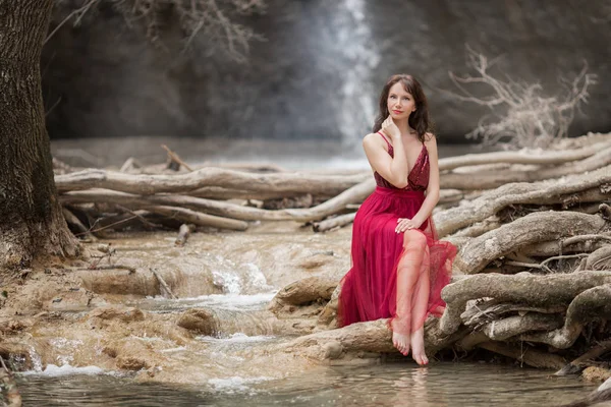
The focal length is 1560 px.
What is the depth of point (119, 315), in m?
10.156
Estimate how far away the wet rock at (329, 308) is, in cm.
1044.7
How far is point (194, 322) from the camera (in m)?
10.341
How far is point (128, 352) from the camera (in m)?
9.177
